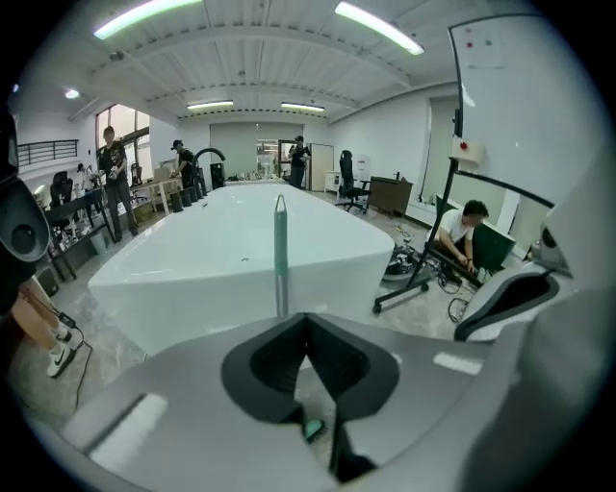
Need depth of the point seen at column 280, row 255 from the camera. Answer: The camera is 0.2 metres from the point seen at column 280, row 255.
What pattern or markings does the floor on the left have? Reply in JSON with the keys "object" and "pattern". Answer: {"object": "floor", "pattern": "mottled grey, like marble or stone"}
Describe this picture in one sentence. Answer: A wide-angle view over a gripper's dark jaws shows a long, glossy white counter with a curved black faucet in a bright workshop-like room, where several people stand around and one crouches near cables on the right.
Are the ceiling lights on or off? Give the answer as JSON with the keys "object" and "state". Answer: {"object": "ceiling lights", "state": "on"}
